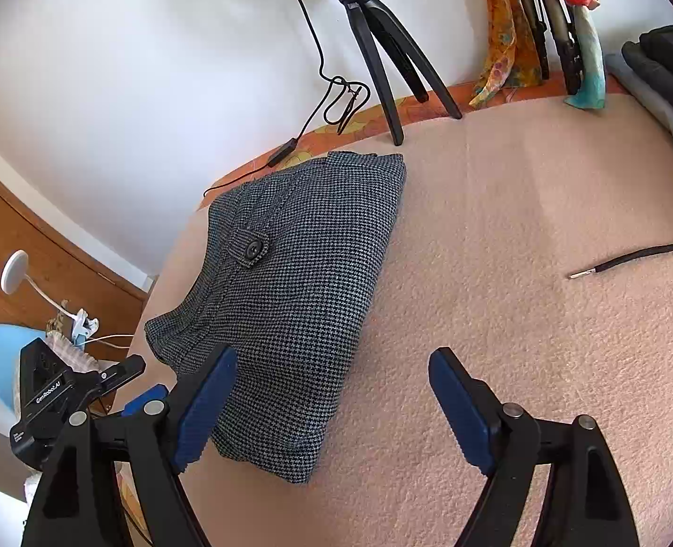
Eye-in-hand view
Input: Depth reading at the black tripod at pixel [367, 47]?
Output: 21.9 cm
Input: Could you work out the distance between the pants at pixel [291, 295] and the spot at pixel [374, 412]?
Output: 9.3 cm
